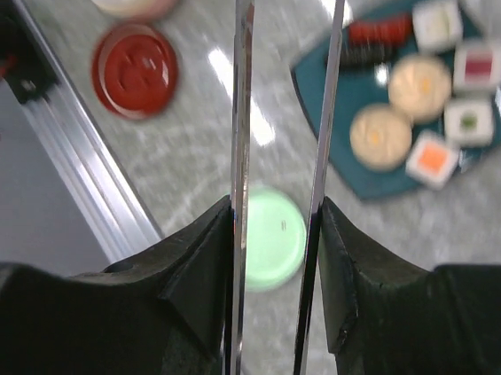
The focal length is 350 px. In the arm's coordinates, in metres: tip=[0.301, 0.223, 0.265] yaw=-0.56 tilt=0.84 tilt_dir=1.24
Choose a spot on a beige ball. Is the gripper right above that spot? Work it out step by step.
Beige ball: at (381, 131)
Going straight down, the gripper lands at: (338, 165)
Error right in the image ≈ 0.043 m
Error up in the image ≈ 0.035 m
Image right, in the arm's axes = (cos(yaw), sin(yaw)) = (cos(-0.56), sin(-0.56)) = (0.847, -0.531)
Image up, in the arm's axes = (-sin(yaw), cos(yaw)) = (0.531, 0.847)
Move = error right × image right + error up × image up = 0.043 × (0.847, -0.531) + 0.035 × (0.531, 0.847) = (0.055, 0.007) m
Goal = tip + move = (0.301, 0.223) + (0.055, 0.007) = (0.356, 0.230) m
Length of the move = √(0.055² + 0.007²) = 0.055 m
Lined up (within 0.02 m)? 0.055 ≥ 0.02, so no
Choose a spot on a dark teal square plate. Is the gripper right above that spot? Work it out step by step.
Dark teal square plate: at (359, 90)
Going straight down, the gripper lands at: (338, 165)
Error right in the image ≈ 0.020 m
Error up in the image ≈ 0.077 m
Image right, in the arm's axes = (cos(yaw), sin(yaw)) = (cos(-0.56), sin(-0.56)) = (0.847, -0.531)
Image up, in the arm's axes = (-sin(yaw), cos(yaw)) = (0.531, 0.847)
Move = error right × image right + error up × image up = 0.020 × (0.847, -0.531) + 0.077 × (0.531, 0.847) = (0.058, 0.055) m
Goal = tip + move = (0.301, 0.223) + (0.058, 0.055) = (0.359, 0.278) m
Length of the move = √(0.058² + 0.055²) = 0.080 m
Lined up (within 0.02 m)? 0.080 ≥ 0.02, so no
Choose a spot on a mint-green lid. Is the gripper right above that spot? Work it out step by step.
Mint-green lid: at (277, 226)
Going straight down, the gripper lands at: (338, 165)
Error right in the image ≈ -0.073 m
Error up in the image ≈ -0.074 m
Image right, in the arm's axes = (cos(yaw), sin(yaw)) = (cos(-0.56), sin(-0.56)) = (0.847, -0.531)
Image up, in the arm's axes = (-sin(yaw), cos(yaw)) = (0.531, 0.847)
Move = error right × image right + error up × image up = -0.073 × (0.847, -0.531) + (-0.074) × (0.531, 0.847) = (-0.101, -0.024) m
Goal = tip + move = (0.301, 0.223) + (-0.101, -0.024) = (0.200, 0.199) m
Length of the move = √((-0.101)² + (-0.024)²) = 0.104 m
Lined up (within 0.02 m)? 0.104 ≥ 0.02, so no
